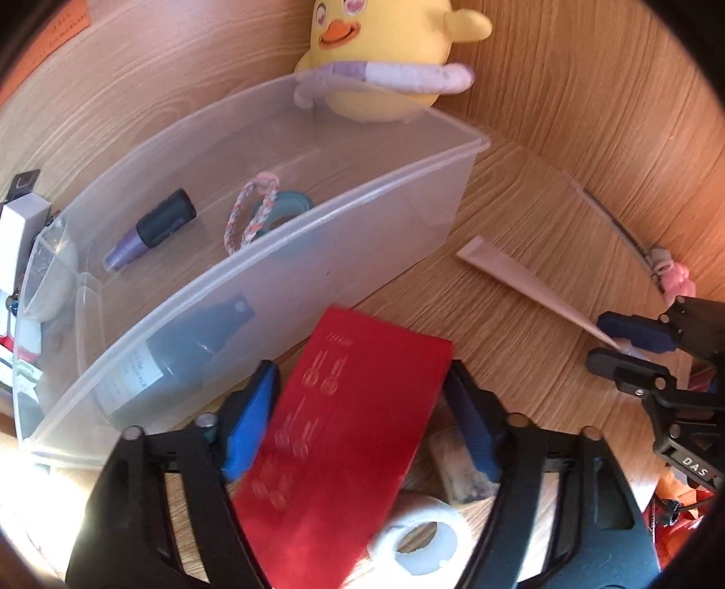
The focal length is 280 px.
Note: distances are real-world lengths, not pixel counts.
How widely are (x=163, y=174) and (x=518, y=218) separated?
26.0cm

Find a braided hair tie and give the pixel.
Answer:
(251, 213)

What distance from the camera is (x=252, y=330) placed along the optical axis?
3.84 inches

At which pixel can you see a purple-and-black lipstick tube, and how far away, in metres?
[152, 229], 0.151 metres

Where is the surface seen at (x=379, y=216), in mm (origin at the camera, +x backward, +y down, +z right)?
(-95, -27, 6)

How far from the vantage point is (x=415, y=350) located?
0.336ft

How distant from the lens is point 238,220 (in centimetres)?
17.8

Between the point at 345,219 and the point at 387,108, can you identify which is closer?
the point at 345,219

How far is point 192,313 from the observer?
6.8cm

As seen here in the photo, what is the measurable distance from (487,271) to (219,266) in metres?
0.141

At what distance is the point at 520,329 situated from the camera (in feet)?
0.438

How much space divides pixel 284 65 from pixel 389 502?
1.217ft

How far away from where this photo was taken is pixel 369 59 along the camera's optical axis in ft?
0.514

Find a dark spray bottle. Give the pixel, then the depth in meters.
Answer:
(181, 353), 0.076 meters

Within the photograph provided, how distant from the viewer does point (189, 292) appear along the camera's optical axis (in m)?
0.064

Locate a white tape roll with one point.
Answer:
[426,535]

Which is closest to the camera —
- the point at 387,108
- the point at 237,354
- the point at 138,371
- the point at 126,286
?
the point at 138,371

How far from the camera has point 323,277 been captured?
103 millimetres

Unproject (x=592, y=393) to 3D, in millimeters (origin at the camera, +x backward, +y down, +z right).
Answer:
(-111, 57, 131)

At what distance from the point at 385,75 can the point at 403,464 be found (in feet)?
0.724

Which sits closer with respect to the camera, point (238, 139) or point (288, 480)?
point (288, 480)

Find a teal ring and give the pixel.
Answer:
(290, 206)

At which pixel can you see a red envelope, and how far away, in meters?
[353,407], 0.091 meters
